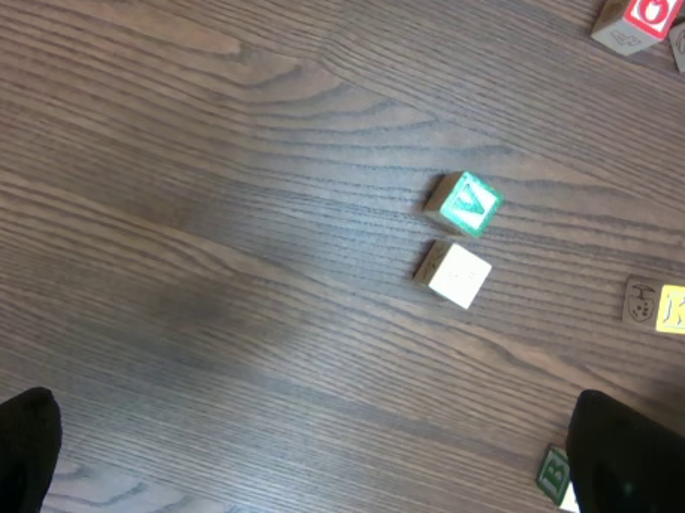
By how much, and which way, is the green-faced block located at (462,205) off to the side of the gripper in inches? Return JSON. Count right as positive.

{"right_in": 3.6}

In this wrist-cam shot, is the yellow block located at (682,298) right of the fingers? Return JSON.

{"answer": true}

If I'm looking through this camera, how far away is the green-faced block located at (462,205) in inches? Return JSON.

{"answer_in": 11.3}

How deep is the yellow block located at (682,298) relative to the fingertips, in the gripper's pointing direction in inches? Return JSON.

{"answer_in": 7.4}

